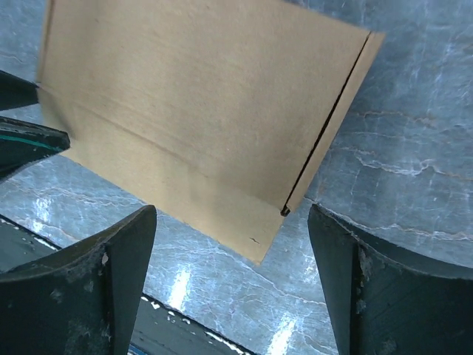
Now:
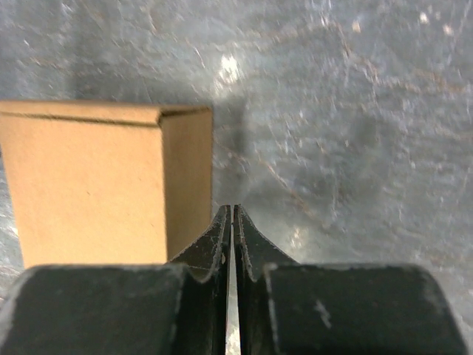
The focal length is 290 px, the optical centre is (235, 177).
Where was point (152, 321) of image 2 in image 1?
on the gripper
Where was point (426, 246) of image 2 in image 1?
[456, 35]
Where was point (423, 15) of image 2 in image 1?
out of view
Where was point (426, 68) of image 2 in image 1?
out of view
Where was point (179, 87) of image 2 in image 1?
out of view
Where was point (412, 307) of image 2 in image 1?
on the gripper
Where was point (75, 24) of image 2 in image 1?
out of view
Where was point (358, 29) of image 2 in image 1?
out of view
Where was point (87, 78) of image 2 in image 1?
out of view
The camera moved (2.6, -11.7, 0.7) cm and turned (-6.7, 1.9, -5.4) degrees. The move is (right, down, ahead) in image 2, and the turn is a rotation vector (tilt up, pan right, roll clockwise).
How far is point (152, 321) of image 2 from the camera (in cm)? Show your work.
In image 1: it moves with the camera, so can't triangulate
Depth by eye ≈ 3.0 cm
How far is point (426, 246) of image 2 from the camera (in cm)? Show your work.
In image 1: (456, 35)
Lens distortion: small
Corrected for the turn = (456, 35) rotated by (6.7, -1.9, 5.4) degrees = (469, 17)
Disparity in y = 17 − 246 = -229 px
Pixels from centre = 17 − 177 = -160 px
Depth = (focal length × move down − pixels from centre × move ahead) / disparity = (290 × (-11.7) − (-160) × 0.7) / (-229) = (-3393 − (-112)) / (-229) = -3281 / (-229) = 14.3 cm
